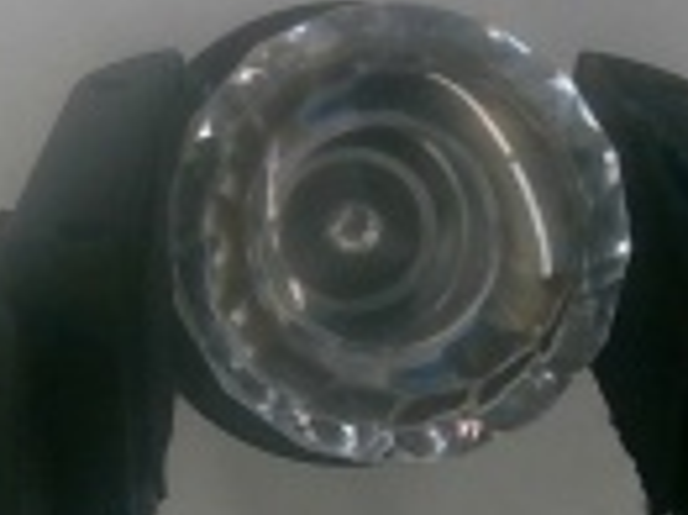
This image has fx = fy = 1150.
what depth is the point at (x=512, y=160) at
A rough figure will do. Tell me briefly. 9 cm from the camera.
For this image, determine the depth of the point at (x=674, y=359). A rough figure will do. Tell me briefly. I'd say 8 cm.
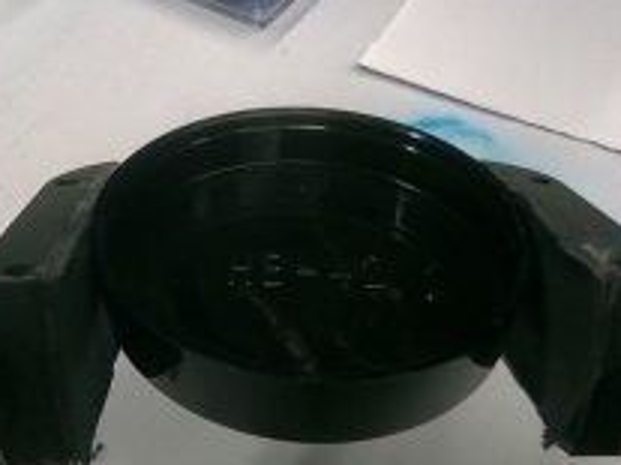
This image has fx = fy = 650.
what depth is the round black cap at (x=310, y=286) at
A rough figure will do. Tell me briefly. 10 cm from the camera.
For this image, determine the depth of the point at (x=565, y=364). A rough figure will do. Tell me briefly. I'd say 8 cm.
